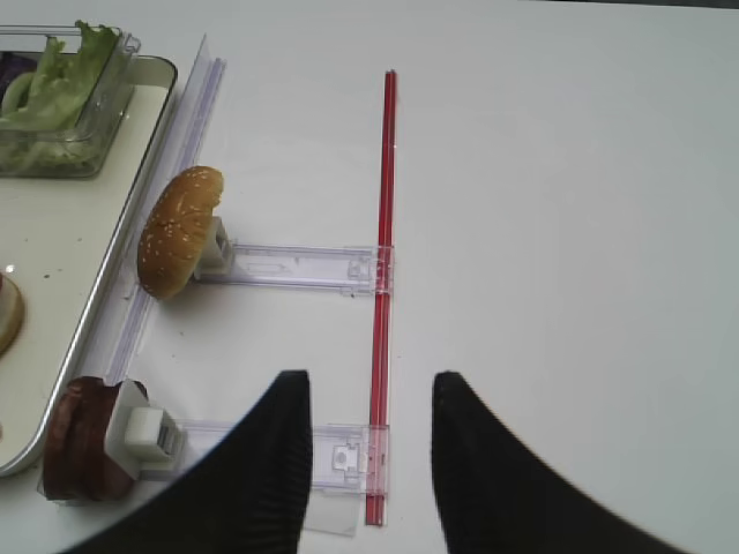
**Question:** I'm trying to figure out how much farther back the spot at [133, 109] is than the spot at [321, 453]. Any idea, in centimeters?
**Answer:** 16.1 centimetres

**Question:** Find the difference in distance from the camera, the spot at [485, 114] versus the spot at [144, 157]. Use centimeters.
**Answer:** 6.9 centimetres

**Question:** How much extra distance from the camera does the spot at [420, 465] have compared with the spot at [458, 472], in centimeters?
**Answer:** 23.8 centimetres

